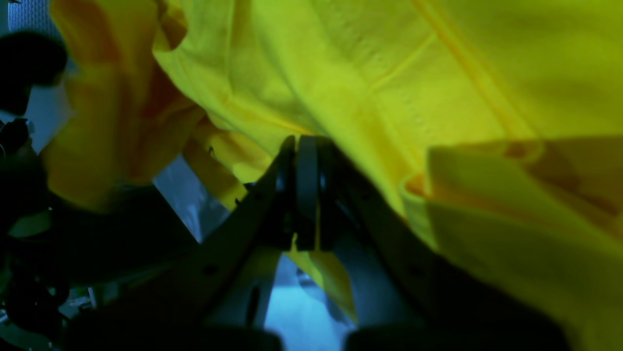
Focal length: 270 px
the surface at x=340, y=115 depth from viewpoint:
95 millimeters
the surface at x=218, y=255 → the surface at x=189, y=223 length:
284 millimeters
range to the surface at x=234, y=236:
68 millimeters
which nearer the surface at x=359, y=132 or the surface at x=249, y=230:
The surface at x=249, y=230
